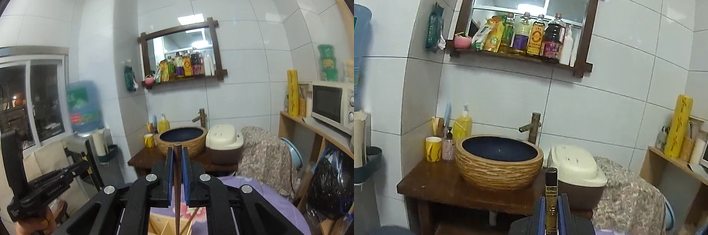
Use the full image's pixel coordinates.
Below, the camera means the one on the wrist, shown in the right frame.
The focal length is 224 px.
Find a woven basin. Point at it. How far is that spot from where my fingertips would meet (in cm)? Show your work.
Where the fingertips would meet: at (550, 202), depth ≈ 13.1 cm
Woven basin: at (499, 162), depth ≈ 77.7 cm
Ahead = object depth − fingertip depth = 77.7 − 13.1 = 64.6 cm
Right of the fingertips ≈ -18.7 cm
Down from the fingertips ≈ 3.1 cm
Total distance = √(ahead² + right² + down²) = √(64.6² + (-18.7)² + 3.1²) = 67.3 cm
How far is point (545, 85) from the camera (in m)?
1.141
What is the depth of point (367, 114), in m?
0.644
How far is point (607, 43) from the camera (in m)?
1.119
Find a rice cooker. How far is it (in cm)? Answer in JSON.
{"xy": [576, 170], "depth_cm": 76.8}
